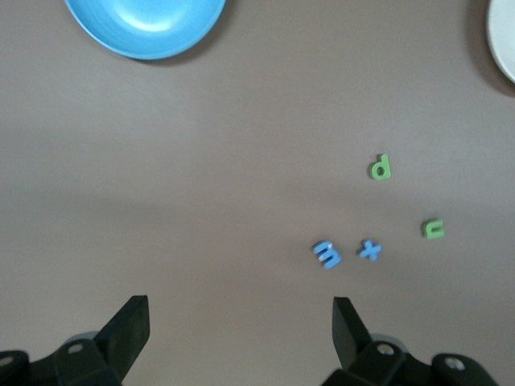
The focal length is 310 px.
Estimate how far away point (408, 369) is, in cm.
10.0
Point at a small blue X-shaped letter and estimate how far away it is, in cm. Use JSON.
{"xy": [371, 249], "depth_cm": 43.2}
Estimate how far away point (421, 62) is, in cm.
39.5
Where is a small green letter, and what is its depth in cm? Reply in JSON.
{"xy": [380, 170], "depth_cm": 42.0}
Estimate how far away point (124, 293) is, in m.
0.450
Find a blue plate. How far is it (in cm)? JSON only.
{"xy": [137, 28], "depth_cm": 38.2}
